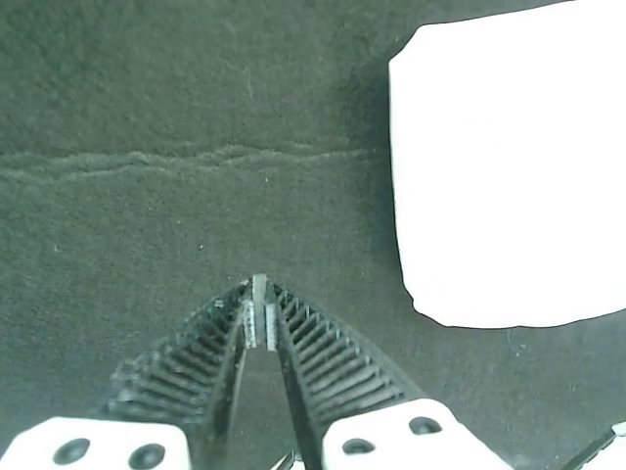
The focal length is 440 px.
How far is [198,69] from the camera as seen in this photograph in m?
0.18

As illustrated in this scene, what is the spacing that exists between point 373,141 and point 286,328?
0.12 metres

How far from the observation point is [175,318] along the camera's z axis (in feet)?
0.76

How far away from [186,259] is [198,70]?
89mm

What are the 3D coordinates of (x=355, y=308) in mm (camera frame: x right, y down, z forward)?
(29, 44, 242)

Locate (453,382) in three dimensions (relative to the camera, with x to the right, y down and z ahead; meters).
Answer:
(0.093, 0.094, 0.274)

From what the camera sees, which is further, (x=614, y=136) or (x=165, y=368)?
(x=614, y=136)

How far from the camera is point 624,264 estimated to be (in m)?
0.23

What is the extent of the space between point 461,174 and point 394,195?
31mm

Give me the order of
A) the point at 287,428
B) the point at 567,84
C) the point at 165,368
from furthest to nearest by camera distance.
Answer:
the point at 287,428, the point at 567,84, the point at 165,368

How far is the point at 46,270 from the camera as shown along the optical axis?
0.703ft

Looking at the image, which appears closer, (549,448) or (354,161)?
(354,161)

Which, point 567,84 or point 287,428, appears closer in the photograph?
point 567,84

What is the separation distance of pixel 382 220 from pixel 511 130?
6.9 centimetres

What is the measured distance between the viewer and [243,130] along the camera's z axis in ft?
0.63

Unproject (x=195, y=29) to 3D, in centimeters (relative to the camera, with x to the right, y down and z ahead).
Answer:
(-4.2, -7.7, 17.4)

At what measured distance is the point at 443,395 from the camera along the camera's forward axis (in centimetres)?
27.9

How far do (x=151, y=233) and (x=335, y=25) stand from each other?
0.403ft

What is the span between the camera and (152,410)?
0.08m

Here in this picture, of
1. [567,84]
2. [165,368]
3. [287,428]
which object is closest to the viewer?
[165,368]

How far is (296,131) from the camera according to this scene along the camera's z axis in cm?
19.5

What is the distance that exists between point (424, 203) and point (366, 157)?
0.117ft

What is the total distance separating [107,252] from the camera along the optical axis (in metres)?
0.21
